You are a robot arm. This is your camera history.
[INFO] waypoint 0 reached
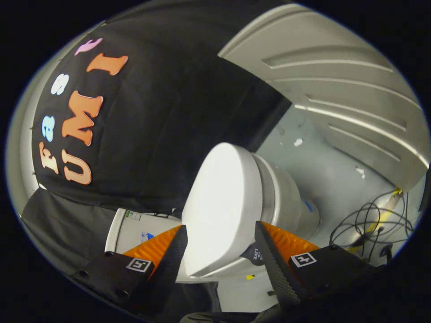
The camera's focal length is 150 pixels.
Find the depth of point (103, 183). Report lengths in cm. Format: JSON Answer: {"estimate_cm": 105.2}
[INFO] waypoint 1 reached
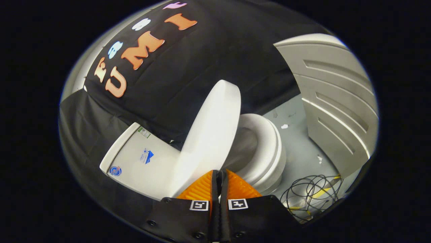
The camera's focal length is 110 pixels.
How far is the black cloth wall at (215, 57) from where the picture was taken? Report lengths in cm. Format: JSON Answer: {"estimate_cm": 75.5}
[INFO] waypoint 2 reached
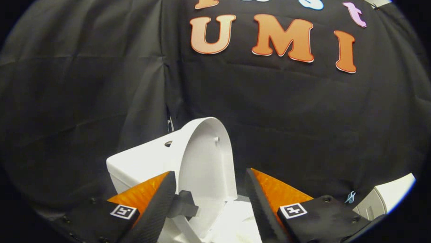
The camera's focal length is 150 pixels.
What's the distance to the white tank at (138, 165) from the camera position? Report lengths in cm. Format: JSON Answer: {"estimate_cm": 28.7}
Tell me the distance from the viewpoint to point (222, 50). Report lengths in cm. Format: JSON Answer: {"estimate_cm": 100.4}
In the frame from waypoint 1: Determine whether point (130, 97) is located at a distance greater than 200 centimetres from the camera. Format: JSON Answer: {"estimate": false}
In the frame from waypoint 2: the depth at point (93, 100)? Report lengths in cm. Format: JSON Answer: {"estimate_cm": 70.9}
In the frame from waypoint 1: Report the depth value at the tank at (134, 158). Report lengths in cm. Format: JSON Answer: {"estimate_cm": 38.3}
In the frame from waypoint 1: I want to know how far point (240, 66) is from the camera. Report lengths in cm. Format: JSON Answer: {"estimate_cm": 81.4}
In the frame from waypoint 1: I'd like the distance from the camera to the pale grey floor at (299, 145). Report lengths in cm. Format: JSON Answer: {"estimate_cm": 54.1}
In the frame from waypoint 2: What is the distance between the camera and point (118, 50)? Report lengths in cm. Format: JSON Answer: {"estimate_cm": 77.9}
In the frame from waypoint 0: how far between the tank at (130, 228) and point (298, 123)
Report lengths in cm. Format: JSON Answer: {"estimate_cm": 105.9}
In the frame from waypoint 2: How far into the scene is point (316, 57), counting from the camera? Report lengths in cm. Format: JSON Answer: {"estimate_cm": 78.2}
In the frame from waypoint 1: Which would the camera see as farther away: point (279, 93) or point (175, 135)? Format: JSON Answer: {"estimate": "point (175, 135)"}
